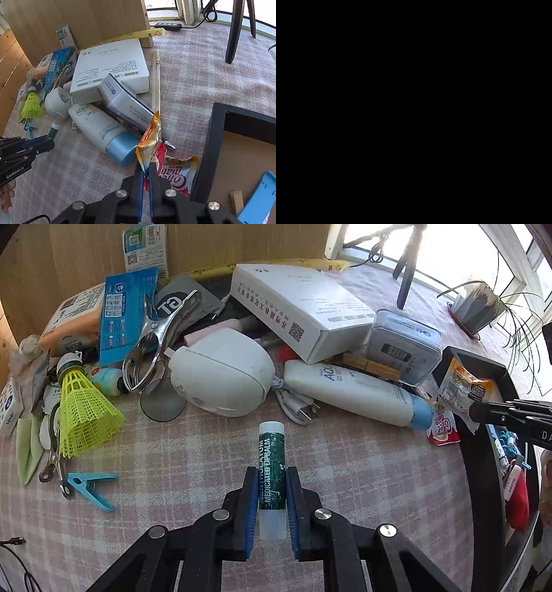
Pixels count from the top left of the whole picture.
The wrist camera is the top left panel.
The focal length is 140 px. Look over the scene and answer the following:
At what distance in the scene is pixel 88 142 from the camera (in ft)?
0.70

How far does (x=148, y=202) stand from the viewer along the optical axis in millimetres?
146

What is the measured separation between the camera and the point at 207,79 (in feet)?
0.65

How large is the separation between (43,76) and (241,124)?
0.47 metres

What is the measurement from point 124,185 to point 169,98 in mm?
149

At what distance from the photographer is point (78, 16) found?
0.25 meters

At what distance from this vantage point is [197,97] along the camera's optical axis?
0.616ft

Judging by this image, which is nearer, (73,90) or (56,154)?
(73,90)

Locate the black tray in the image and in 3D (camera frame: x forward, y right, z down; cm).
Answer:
(218, 136), at (11.4, 7.5, 2.1)

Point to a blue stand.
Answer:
(259, 200)

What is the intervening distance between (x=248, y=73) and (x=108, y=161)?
270 millimetres

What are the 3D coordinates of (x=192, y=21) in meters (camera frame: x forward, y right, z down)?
(0.276, 0.126, -0.228)

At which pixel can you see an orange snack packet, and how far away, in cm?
(148,136), 11.2 cm

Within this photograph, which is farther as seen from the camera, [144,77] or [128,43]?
[128,43]

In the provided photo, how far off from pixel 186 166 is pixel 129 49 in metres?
0.21

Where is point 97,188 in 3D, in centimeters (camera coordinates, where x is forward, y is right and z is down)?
(17.3, -5.9, 10.7)

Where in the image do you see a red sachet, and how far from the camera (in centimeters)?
[175,175], 14.9 centimeters

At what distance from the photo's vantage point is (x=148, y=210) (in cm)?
14.0

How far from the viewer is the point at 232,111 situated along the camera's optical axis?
0.396 feet

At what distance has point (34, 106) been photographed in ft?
0.86
